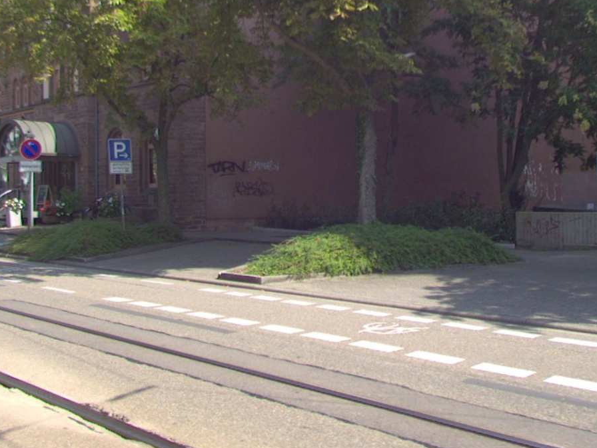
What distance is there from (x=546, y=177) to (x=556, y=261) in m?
16.4

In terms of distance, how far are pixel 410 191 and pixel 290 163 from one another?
5.28 meters

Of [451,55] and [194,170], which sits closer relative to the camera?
[194,170]

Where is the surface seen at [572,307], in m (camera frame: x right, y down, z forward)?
(3.72, 1.09, 8.93)

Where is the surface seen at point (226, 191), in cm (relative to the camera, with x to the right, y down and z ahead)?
(-262, -120, 2460)

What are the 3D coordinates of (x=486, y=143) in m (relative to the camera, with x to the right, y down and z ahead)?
(8.13, -3.38, 28.23)

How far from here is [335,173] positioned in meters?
26.0

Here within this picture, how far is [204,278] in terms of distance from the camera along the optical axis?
43.1 ft

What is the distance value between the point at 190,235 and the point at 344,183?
631cm

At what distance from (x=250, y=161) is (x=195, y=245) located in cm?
548

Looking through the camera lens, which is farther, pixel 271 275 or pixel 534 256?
pixel 534 256

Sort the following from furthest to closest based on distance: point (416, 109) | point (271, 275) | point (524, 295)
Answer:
point (416, 109) > point (271, 275) > point (524, 295)

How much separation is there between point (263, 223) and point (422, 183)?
7005 mm

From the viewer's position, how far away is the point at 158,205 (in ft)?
82.0

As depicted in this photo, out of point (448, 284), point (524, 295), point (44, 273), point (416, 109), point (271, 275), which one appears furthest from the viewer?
point (416, 109)

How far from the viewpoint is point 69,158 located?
2797cm

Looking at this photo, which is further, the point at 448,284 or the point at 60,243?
the point at 60,243

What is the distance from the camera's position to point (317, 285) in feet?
38.0

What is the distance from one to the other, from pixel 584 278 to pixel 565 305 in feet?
8.87

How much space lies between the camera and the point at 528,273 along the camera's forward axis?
12289mm

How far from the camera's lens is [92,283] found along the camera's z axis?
12598 millimetres

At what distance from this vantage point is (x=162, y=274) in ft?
45.7

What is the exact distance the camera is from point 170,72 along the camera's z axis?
17195mm
